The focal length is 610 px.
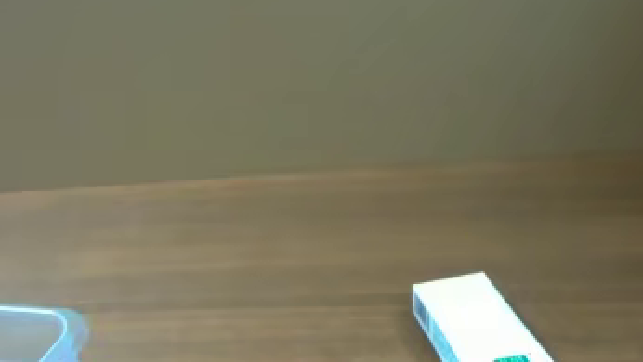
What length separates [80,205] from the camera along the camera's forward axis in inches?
24.68

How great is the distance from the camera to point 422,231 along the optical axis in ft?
1.672

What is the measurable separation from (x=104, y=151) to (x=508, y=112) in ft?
1.387

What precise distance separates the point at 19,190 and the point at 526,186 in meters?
0.540

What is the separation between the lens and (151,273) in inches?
19.35

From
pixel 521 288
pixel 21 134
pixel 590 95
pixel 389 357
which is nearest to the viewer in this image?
pixel 389 357

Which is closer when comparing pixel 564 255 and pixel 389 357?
pixel 389 357

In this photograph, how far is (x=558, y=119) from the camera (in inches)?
23.72

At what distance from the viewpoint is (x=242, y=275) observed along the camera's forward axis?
47.7 cm

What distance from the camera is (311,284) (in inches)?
17.88

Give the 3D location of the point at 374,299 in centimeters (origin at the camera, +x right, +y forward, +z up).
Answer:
(3.8, 42.9, -8.5)

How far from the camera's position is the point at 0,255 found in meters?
0.547

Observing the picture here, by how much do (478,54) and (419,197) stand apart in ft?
0.495

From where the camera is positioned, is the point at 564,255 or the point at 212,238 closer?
the point at 564,255

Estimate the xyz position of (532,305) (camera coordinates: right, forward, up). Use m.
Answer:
(0.145, 0.406, -0.085)

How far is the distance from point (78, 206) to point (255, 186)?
18.0 centimetres

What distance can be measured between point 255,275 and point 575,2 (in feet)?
1.256

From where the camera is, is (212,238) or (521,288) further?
(212,238)

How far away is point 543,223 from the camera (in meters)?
0.502

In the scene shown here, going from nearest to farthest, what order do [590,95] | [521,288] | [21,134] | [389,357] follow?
[389,357] → [521,288] → [590,95] → [21,134]

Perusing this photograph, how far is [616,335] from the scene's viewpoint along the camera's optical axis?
370 millimetres

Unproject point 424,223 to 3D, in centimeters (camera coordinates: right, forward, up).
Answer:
(9.1, 52.3, -3.7)

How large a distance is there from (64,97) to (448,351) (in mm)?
474
